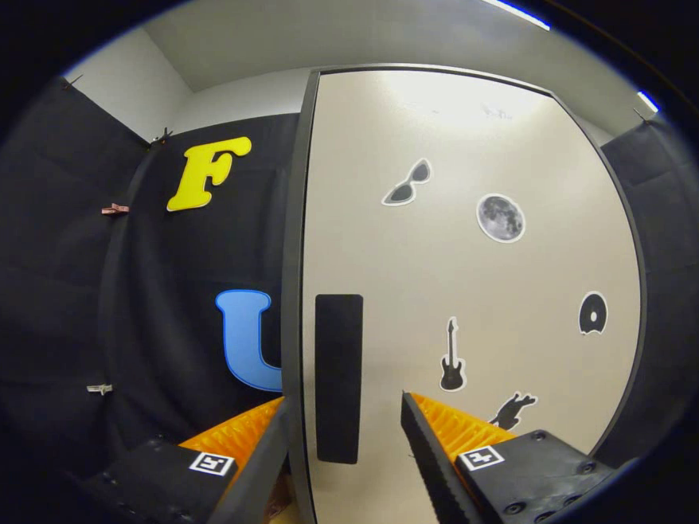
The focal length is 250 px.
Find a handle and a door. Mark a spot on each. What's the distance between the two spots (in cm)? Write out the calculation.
Handle: at (338, 378), depth ≈ 16.9 cm
Door: at (466, 306), depth ≈ 17.0 cm
Offset across the image ≈ 10.9 cm
Depth offset = 17.0 - 16.9 = 0.1 cm
Distance = √(offset across the image² + depth offset²) = √(10.9² + 0.1²) = 10.9 cm
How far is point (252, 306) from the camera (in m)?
0.641
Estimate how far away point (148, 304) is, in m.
0.637
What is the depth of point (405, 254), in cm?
18.1
